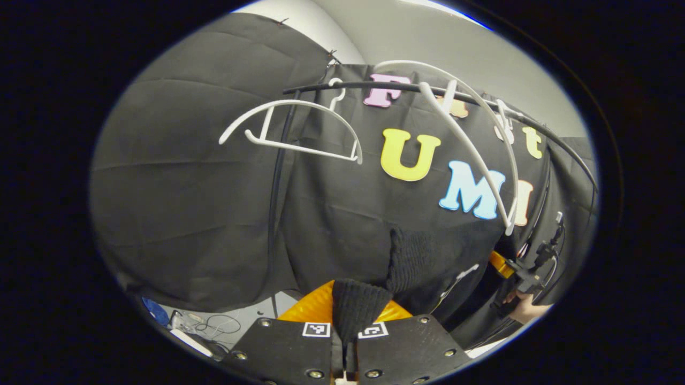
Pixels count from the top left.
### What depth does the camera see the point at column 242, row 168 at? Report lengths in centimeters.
74.5 cm.

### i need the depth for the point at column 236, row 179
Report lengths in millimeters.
731 mm.

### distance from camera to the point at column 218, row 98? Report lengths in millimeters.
486 mm.

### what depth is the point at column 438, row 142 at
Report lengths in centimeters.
78.8 cm.

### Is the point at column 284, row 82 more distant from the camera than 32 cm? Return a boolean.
True

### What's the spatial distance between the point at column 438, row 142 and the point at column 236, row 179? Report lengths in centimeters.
107.6 cm.

